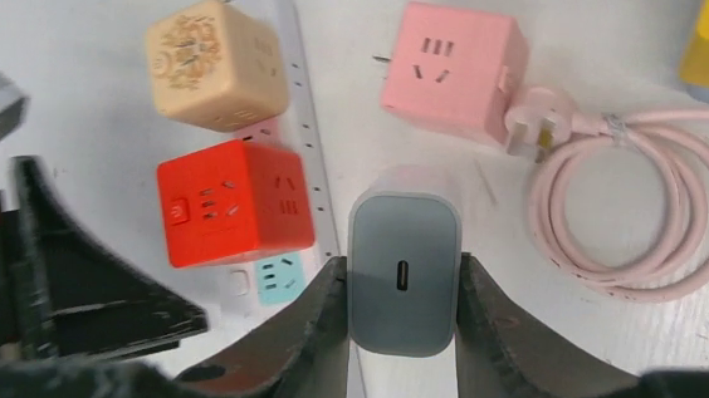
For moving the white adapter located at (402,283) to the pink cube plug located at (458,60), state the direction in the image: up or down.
up

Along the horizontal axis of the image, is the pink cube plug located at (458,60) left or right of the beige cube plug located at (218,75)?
right

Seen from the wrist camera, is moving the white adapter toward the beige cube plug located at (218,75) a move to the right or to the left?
left

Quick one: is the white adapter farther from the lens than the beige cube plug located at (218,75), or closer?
closer

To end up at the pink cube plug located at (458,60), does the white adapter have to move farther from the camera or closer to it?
farther

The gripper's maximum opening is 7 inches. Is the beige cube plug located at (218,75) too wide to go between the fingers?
no

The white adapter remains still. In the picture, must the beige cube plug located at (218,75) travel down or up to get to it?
down

